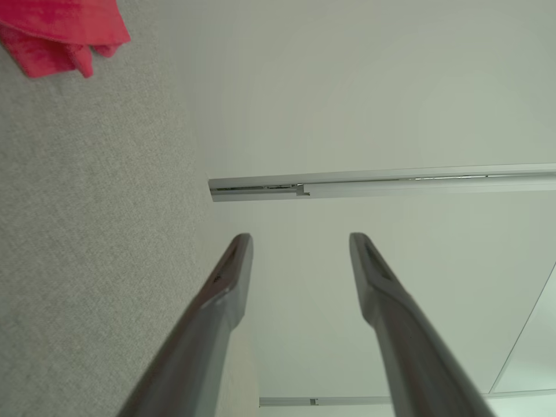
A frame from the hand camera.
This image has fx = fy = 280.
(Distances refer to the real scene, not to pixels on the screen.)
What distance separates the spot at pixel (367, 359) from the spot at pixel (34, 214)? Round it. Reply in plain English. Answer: The direct distance between the spot at pixel (367, 359) and the spot at pixel (34, 214) works out to 1.18 metres.
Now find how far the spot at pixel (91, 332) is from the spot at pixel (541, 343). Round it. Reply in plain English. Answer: The distance separating the spot at pixel (541, 343) and the spot at pixel (91, 332) is roughly 1.44 metres.
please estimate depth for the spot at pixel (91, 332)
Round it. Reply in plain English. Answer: The camera is separated from the spot at pixel (91, 332) by 0.17 metres.
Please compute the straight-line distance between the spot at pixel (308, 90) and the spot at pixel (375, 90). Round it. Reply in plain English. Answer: The spot at pixel (375, 90) lies at a distance from the spot at pixel (308, 90) of about 0.15 metres.
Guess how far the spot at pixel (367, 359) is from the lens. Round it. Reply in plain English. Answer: The spot at pixel (367, 359) sits 1.05 metres from the camera.
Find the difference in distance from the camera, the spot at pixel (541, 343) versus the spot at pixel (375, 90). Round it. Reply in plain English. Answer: Seen from the camera, the spot at pixel (541, 343) lies further off than the spot at pixel (375, 90) by about 0.32 metres.
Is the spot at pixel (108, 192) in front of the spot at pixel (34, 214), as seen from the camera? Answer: No.
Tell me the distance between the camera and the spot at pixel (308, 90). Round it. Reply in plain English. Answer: The distance between the camera and the spot at pixel (308, 90) comes out to 0.64 metres.
